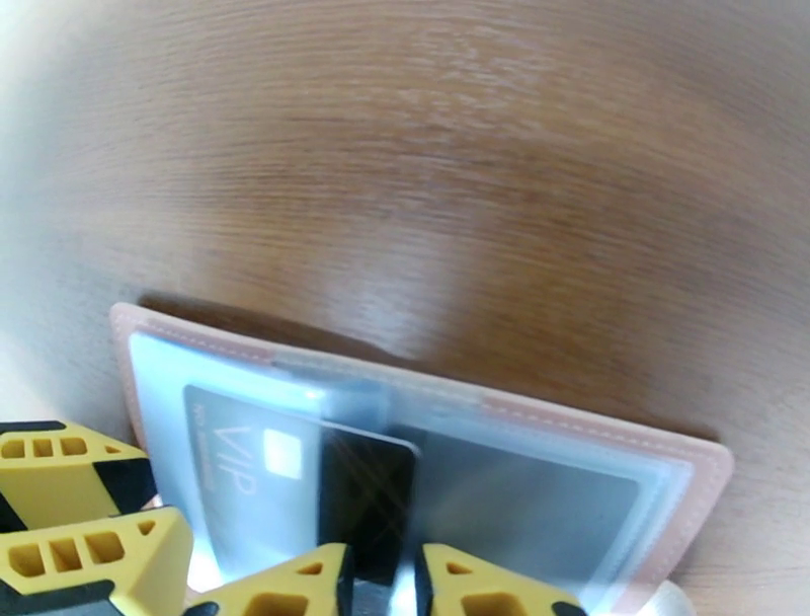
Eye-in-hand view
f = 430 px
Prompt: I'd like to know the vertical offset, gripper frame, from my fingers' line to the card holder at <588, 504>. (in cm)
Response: Estimate: 1.8 centimeters up.

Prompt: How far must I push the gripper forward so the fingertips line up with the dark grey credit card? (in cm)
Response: It's 0.9 centimeters.

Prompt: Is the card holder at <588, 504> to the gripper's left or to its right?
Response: Confirmed: right.

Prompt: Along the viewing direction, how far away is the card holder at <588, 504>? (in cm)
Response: I'd estimate 7.7 centimeters.

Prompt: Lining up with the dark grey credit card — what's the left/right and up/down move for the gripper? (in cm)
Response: 2.7 centimeters left and 1.2 centimeters up should do it.

